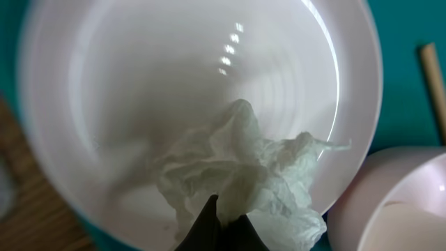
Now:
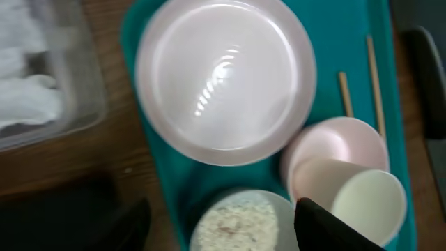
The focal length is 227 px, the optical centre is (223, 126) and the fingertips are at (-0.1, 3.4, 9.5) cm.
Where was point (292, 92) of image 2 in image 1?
[340, 99]
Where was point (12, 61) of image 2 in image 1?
out of view
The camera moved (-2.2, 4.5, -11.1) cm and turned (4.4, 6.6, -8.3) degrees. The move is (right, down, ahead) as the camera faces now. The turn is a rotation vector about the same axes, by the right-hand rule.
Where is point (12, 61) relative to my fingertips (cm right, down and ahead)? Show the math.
Same point in image 1: out of view, so can't triangulate
Estimated depth ≈ 18.9 cm
Right of the camera ≈ -17.8 cm
Down from the camera ≈ -5.4 cm
Offset = (right, down, depth) − fingertips = (-17.8, -5.4, 18.9) − (-0.1, 3.4, 9.5) = (-17.7, -8.8, 9.4) cm
Between the fingers? no
